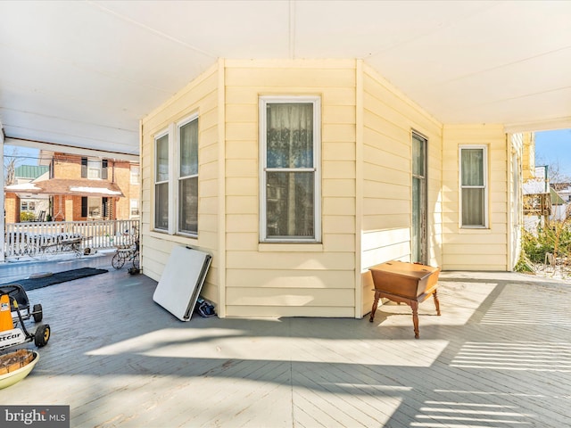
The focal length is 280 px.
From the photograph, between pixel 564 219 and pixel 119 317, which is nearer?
pixel 119 317

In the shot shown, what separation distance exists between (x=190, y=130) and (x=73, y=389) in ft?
10.5

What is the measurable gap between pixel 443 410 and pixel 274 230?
219 centimetres

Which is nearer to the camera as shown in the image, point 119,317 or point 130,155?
point 119,317

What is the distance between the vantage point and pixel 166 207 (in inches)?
186

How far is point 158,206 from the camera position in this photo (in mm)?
4953

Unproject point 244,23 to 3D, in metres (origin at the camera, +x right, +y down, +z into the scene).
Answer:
(-0.37, -1.72, 2.55)

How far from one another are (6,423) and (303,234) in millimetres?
2698

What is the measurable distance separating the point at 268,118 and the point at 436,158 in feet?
12.1

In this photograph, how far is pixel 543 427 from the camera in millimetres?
1629

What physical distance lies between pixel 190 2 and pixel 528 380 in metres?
3.92

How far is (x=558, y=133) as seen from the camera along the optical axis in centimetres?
2002

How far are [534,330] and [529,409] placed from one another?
1.62 metres

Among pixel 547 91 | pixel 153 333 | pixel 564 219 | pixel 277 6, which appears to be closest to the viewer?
pixel 277 6

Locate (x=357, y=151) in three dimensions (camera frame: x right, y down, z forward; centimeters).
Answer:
(83, -72, 325)

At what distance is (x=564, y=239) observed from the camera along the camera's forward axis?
24.2 ft

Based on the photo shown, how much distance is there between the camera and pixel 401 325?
308cm

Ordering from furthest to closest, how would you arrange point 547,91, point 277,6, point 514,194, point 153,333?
point 514,194 > point 547,91 > point 153,333 > point 277,6

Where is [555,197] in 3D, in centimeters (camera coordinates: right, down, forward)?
(1095, -67, 1146)

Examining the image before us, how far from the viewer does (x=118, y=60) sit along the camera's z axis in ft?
10.4

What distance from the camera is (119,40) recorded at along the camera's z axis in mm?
2797

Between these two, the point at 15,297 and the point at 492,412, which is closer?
the point at 492,412

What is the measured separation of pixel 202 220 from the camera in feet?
11.8
